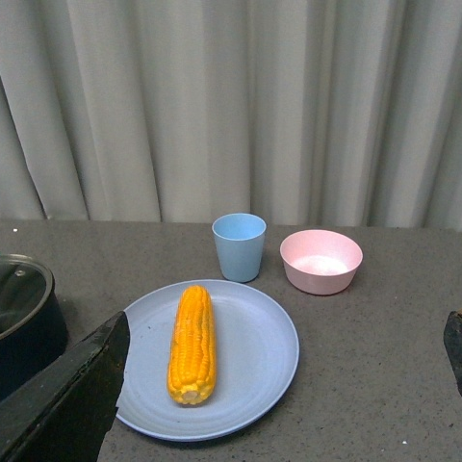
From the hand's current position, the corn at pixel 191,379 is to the left.
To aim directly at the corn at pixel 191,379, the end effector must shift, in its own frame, down.
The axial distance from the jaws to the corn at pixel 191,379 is 0.17 metres.
